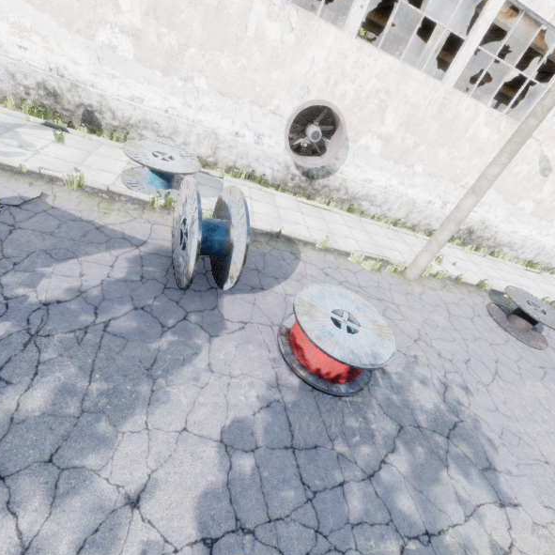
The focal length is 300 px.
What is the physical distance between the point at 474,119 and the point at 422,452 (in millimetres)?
12285

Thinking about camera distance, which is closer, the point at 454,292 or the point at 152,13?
the point at 152,13

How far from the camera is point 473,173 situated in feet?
42.9

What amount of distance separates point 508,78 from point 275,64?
1062 inches

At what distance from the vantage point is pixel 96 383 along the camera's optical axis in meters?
4.07

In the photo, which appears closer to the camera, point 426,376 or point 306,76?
point 426,376

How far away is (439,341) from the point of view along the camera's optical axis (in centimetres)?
791

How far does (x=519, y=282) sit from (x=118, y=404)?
675 inches

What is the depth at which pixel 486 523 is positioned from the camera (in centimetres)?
452

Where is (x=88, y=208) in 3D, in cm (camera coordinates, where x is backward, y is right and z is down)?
(-697, -438, -161)

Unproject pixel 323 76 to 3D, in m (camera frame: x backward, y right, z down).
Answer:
(-10.07, 1.53, -6.71)

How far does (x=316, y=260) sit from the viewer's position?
29.2ft

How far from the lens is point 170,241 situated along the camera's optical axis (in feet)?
23.2

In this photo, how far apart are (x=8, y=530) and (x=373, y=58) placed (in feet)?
43.4

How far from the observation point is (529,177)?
13.5 meters

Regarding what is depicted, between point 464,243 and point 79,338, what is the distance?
1667cm

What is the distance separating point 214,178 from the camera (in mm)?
10856

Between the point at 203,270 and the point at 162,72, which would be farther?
the point at 162,72

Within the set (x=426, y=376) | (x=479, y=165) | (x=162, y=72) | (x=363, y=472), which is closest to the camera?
(x=363, y=472)

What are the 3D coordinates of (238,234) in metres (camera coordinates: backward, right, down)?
(-5.51, -0.72, -0.79)

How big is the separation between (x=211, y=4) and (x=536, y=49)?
1415 centimetres

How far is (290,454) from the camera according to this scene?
168 inches

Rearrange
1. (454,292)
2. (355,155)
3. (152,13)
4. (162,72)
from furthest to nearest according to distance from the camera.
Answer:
1. (355,155)
2. (454,292)
3. (162,72)
4. (152,13)
